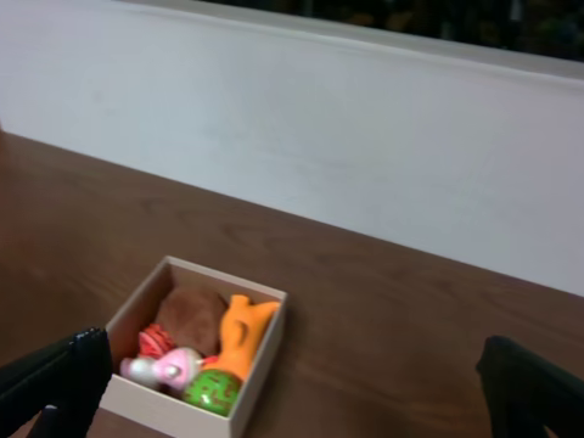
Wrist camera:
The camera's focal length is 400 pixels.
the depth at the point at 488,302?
around 69.0 centimetres
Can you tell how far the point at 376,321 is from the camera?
around 64.1 centimetres
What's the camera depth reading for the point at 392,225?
around 77.1 centimetres
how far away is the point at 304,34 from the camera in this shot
around 61.6 centimetres
